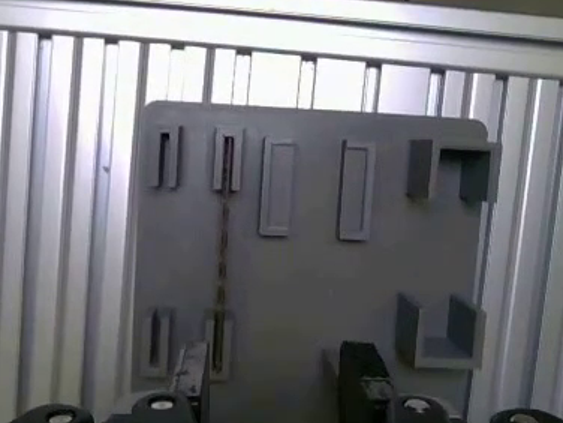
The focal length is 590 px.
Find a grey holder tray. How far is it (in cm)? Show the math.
Pixel: (355, 219)
Edges: (135, 275), (472, 294)
Span in pixels = sqrt((472 - 135)^2 + (294 - 275)^2) = 338 px
True span: about 20.5 cm
Depth = focal length * true span / span in pixels = 590 * 20.5 / 338 = 35.8 cm
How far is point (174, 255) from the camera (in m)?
0.354
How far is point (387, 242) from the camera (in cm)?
35.7
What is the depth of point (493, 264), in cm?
36.6
